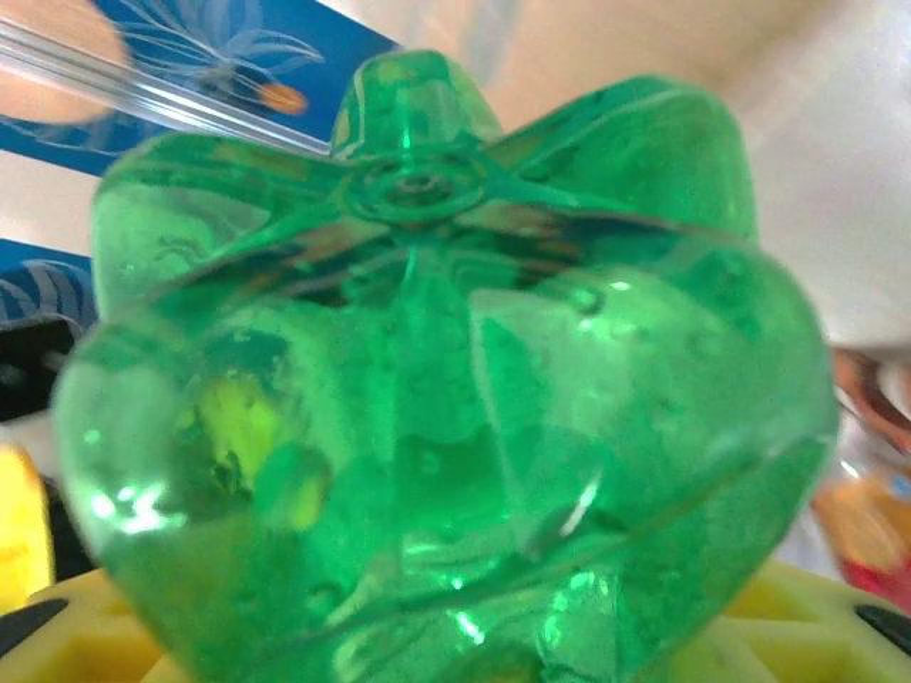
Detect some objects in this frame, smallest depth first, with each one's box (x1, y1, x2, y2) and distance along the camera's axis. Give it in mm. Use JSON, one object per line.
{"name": "black plastic object", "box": [0, 319, 75, 421], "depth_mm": 248}
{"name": "red and orange package", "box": [813, 350, 911, 613], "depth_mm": 303}
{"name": "blue patterned box", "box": [0, 0, 394, 175], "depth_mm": 700}

